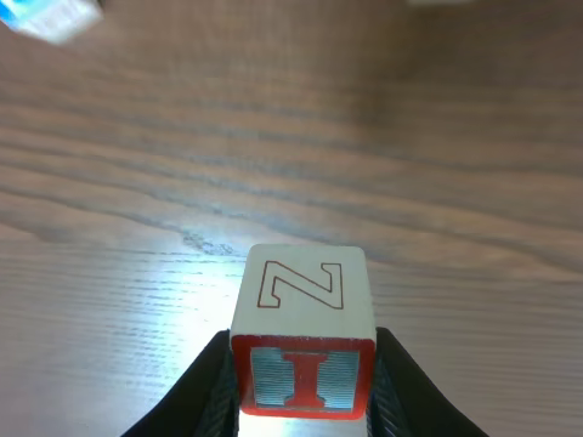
The point at x=35, y=412 has a depth from the camera of 23.6 centimeters.
Looking through the camera, the point at x=350, y=230 is about 19.6 centimeters away.
The picture puts the point at x=333, y=322 at a depth of 8.1 centimeters.
